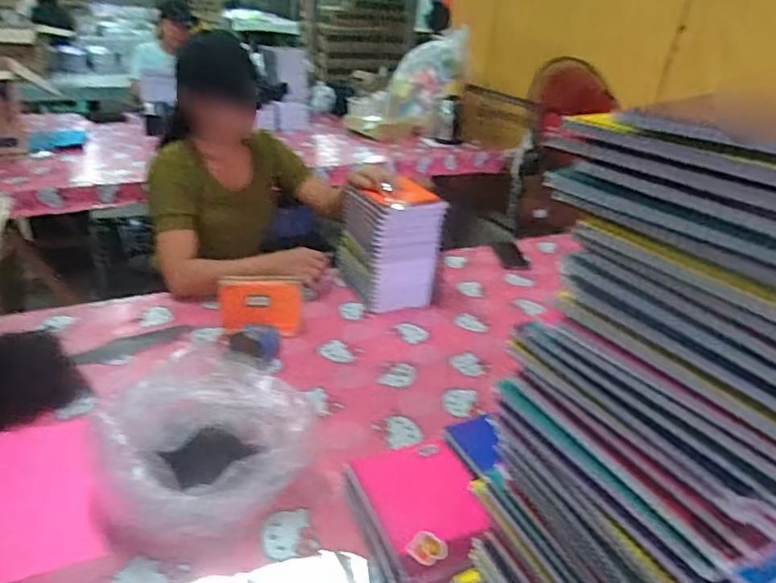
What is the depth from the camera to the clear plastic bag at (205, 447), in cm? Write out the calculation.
Edge pixels: (93, 447), (317, 447)
Real span parallel to the image plane ≈ 31.1 cm
Span in pixels = 317 − 93 = 224 px
Focal length ≈ 580 px
Depth = focal length × real span ÷ span in pixels = 580 × 31.1 ÷ 224 = 80.5 cm
